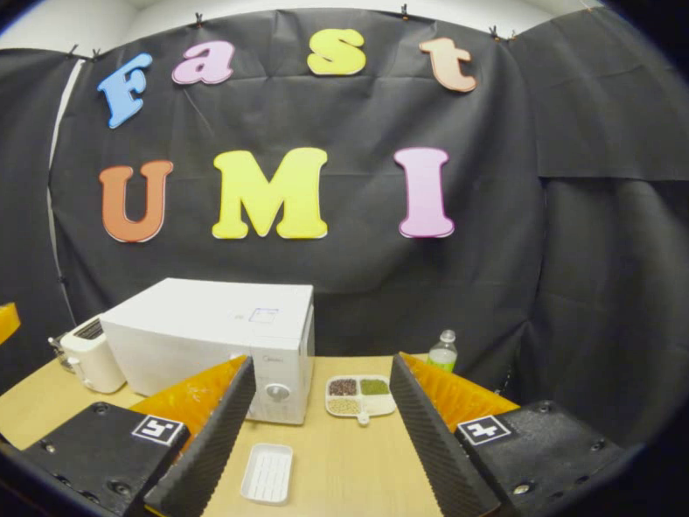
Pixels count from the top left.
Operator: How far into the scene is the white toaster seen at (93, 356), counting from the camera?
A. 39.0 cm B. 23.8 cm C. 14.5 cm D. 63.9 cm
Robot: A. 39.0 cm
Operator: The white toaster seen at (93, 356) is how far from the green bottle seen at (442, 352)?
A. 75.1 cm B. 133.2 cm
Robot: A. 75.1 cm
Operator: Need the farther of the green bottle seen at (442, 352) and the round knob seen at (277, 391) from the camera.
A. the green bottle B. the round knob
Robot: A. the green bottle
Operator: What depth would a depth sensor at the camera report for the microwave seen at (215, 327)?
A. 42.7 cm B. 86.7 cm
Robot: A. 42.7 cm
Operator: From where this photo was taken, how far away is point (551, 269)?
A. 149.3 cm B. 75.3 cm
Robot: B. 75.3 cm
Operator: Which one is more in the foreground, point (368, 69) or point (516, 289)?
A. point (516, 289) B. point (368, 69)
Robot: B. point (368, 69)
Operator: If you stretched a string from the microwave seen at (215, 327) straight to point (239, 197), how long would it be?
A. 26.4 cm B. 14.0 cm C. 50.0 cm
Robot: C. 50.0 cm
